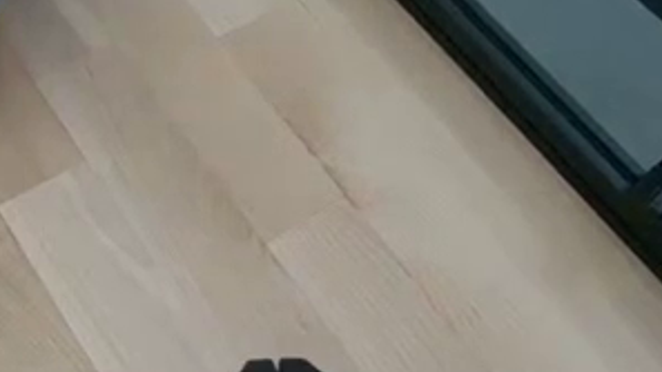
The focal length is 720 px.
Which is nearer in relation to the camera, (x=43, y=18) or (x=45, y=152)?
(x=45, y=152)

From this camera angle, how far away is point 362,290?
328 mm

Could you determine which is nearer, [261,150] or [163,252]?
[163,252]

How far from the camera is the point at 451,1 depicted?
413mm

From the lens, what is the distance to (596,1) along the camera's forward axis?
1541mm

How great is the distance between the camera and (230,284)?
1.032 feet

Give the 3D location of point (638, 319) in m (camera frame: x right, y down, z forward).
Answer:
(0.136, 0.061, 0.352)

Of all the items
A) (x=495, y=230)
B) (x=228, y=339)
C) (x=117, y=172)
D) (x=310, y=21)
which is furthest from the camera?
(x=310, y=21)

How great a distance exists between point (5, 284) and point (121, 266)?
5.0 cm

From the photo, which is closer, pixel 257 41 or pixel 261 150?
pixel 261 150

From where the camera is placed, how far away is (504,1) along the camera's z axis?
1485mm

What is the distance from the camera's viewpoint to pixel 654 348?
0.35 metres

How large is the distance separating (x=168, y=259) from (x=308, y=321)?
0.221 feet

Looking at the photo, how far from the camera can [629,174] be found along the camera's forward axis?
0.38 meters

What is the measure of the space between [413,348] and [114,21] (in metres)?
0.22

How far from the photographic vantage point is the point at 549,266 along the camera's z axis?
0.36 m

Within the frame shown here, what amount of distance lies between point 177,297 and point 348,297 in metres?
0.08

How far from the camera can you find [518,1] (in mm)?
1493

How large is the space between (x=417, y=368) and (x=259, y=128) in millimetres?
136

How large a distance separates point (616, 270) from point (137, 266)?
0.726 ft

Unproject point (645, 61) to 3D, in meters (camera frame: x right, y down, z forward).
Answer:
(0.561, -0.221, 1.483)

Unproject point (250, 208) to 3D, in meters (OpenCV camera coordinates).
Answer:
(-0.038, 0.010, 0.336)

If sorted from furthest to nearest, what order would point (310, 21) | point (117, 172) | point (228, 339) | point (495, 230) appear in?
point (310, 21) > point (495, 230) > point (117, 172) > point (228, 339)
